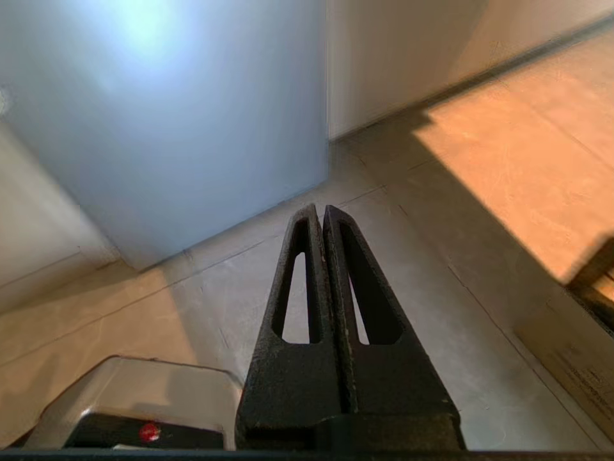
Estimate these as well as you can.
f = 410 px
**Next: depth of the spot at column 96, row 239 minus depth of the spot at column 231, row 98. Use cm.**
22.1

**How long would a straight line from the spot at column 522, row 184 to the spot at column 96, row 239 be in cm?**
118.5

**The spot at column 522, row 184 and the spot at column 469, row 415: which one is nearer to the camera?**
spot at column 469, row 415

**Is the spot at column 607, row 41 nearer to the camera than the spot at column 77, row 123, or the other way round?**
spot at column 77, row 123

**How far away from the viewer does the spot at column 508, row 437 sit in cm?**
88.6

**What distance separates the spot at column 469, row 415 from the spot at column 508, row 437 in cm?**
8.3

